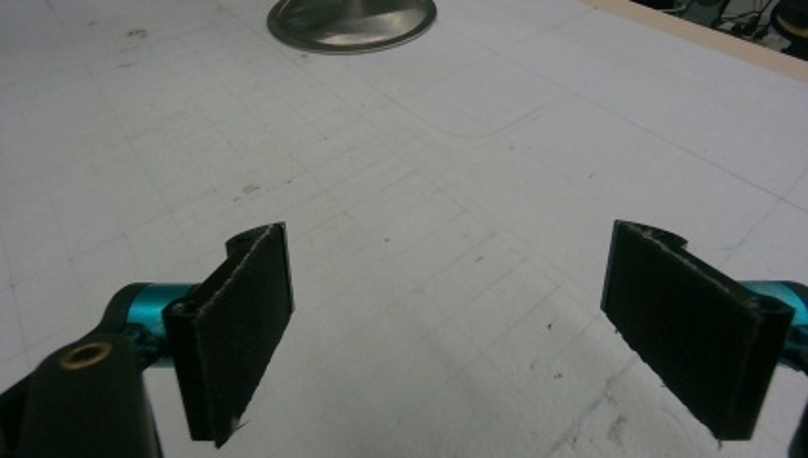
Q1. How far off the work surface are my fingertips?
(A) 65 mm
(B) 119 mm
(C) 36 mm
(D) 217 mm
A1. A

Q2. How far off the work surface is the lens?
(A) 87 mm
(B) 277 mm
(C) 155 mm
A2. C

